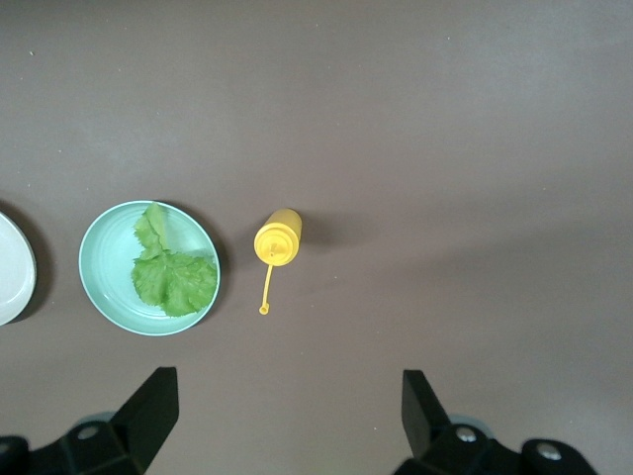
fingertip advance needed to reach the lettuce leaf located at (172, 281): 0.386 m
hand-frame displacement to the yellow squeeze bottle: left: 0.029 m / up: 0.031 m / forward: 0.245 m
the lettuce leaf located at (172, 281) left/right from fingers: left: 0.196 m
